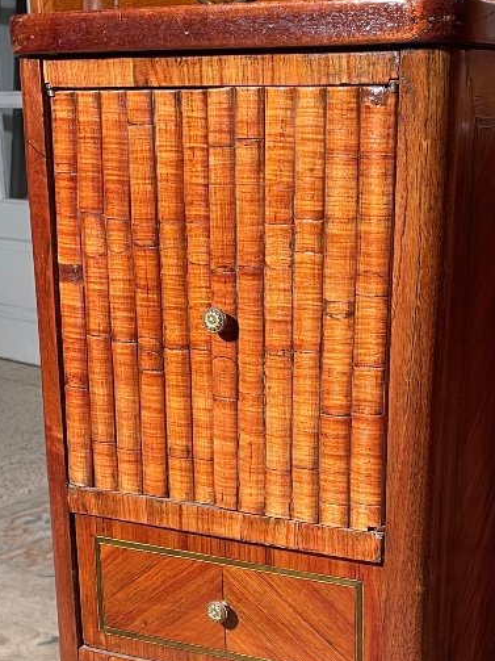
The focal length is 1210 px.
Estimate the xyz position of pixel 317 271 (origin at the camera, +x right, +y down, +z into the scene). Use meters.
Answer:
(0.06, -0.05, 1.01)

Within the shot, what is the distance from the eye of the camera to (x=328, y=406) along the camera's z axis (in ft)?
3.35

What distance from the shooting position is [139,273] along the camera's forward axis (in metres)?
1.09

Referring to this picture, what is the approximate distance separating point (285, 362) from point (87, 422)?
0.23 m

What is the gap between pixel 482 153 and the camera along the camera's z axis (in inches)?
40.5

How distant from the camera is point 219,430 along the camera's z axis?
1.08m

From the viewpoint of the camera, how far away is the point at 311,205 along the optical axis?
3.28 feet

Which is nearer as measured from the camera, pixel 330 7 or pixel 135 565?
pixel 330 7

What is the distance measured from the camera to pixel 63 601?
1.21 m

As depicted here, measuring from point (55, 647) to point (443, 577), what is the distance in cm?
121

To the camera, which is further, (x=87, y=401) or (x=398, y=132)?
(x=87, y=401)

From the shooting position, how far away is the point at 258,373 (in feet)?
3.44

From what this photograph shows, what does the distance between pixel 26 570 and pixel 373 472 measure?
1.58 m

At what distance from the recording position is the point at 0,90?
421 cm

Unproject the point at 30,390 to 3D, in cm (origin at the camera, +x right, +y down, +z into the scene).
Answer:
(-70, 20, 394)

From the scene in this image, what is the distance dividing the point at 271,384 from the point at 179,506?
16 cm

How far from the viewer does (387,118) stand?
3.13 ft

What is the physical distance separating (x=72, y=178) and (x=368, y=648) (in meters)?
0.49

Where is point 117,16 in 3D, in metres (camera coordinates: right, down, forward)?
(-0.11, -0.26, 1.05)

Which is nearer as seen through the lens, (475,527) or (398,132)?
(398,132)

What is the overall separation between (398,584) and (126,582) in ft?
0.98
